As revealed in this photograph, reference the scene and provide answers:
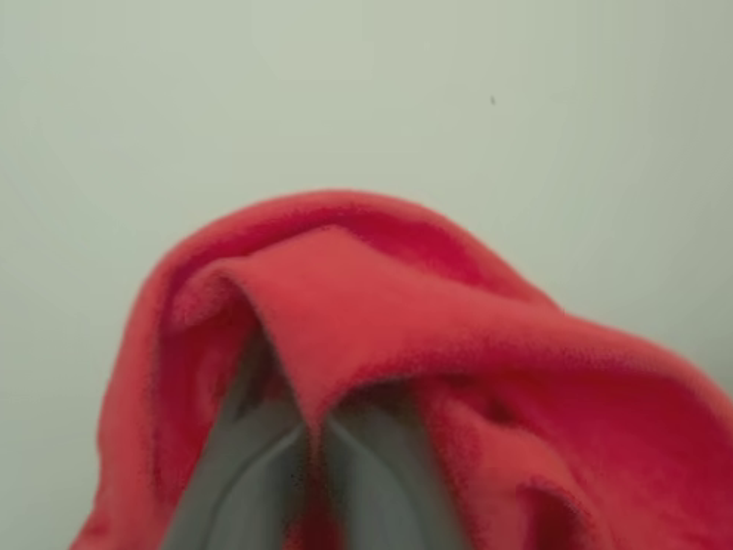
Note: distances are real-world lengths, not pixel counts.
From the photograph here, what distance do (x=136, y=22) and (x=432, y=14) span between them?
10.25 inches

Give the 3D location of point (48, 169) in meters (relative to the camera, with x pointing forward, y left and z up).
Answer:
(0.608, 0.270, 0.090)

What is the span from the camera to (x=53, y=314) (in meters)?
0.628

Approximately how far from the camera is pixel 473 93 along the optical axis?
28.19 inches

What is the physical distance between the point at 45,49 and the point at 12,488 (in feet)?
1.292

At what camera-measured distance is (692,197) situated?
0.814m

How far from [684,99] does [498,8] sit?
222 millimetres

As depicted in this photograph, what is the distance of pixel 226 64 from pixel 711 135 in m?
0.499

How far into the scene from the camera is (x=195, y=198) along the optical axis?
2.135 feet

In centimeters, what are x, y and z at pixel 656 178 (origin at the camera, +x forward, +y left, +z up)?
(79.6, -29.2, 9.6)

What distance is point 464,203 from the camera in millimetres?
733

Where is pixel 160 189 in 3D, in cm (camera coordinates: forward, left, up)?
(64.1, 18.2, 7.5)

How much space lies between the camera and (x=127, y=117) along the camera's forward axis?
0.622 meters

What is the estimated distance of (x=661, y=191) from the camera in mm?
801

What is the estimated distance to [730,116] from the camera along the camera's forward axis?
2.650 ft

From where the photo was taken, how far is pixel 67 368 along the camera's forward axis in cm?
64.0
